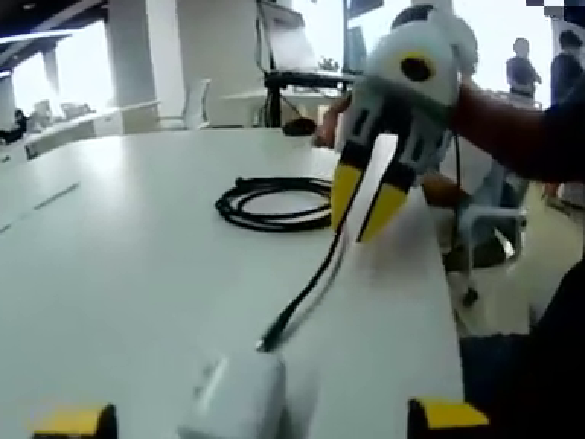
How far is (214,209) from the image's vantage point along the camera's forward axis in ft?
1.182

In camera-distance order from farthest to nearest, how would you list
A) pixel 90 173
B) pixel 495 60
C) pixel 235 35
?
pixel 235 35 → pixel 495 60 → pixel 90 173

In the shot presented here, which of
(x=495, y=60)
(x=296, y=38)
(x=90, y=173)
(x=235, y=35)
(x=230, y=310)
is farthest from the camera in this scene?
(x=235, y=35)

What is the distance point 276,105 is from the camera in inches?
39.49

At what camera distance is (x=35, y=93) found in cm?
448.8

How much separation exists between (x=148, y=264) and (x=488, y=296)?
4.853 ft

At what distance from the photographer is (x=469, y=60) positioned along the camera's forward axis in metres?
0.202

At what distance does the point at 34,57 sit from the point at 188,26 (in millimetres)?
3354

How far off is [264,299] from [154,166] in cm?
43.0

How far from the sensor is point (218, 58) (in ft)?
14.701

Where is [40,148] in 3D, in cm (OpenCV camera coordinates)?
(-242.6, -79.4, 240.5)

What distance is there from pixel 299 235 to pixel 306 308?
102 mm

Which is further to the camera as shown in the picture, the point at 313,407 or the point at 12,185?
the point at 12,185

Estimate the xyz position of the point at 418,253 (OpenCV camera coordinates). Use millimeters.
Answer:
(113, 28, 273)

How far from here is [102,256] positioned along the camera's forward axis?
0.890 feet

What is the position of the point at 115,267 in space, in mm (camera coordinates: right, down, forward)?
(-158, 40, 255)

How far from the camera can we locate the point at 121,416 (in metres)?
0.128

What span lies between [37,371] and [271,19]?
996mm

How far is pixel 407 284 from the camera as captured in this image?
0.768 ft

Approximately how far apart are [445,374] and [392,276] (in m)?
0.097

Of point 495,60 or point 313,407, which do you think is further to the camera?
point 495,60

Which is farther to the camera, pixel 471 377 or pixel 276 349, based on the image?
pixel 471 377

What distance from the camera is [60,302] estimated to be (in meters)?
0.208
